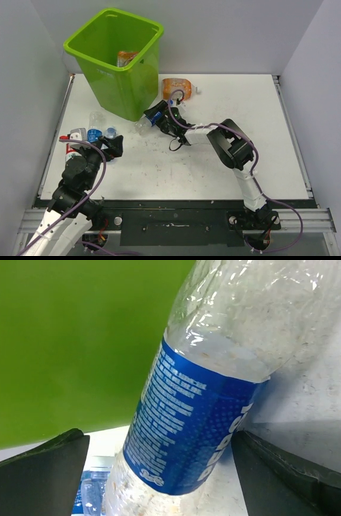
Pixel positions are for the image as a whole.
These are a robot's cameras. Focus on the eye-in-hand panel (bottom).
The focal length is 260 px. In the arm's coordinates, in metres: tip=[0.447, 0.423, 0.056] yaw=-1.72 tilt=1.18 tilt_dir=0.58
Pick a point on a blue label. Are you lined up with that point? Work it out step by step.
Blue label: at (194, 426)
Spot straight below the gripper: (160, 433)
Error right in the picture ≈ 0.038 m
Error up in the picture ≈ 0.012 m
Picture right, in the arm's axes = (cos(yaw), sin(yaw)) = (cos(-1.72), sin(-1.72)) = (-0.149, -0.989)
Picture up, in the arm's axes = (-sin(yaw), cos(yaw)) = (0.989, -0.149)
Move = error right × picture right + error up × picture up = 0.038 × (-0.149, -0.989) + 0.012 × (0.989, -0.149) = (0.006, -0.039) m
Target = tip + move = (0.447, 0.423) + (0.006, -0.039) = (0.453, 0.384) m
Length of the move = √(0.006² + (-0.039)²) = 0.039 m
Lined up (within 0.02 m)? 0.039 ≥ 0.02, so no
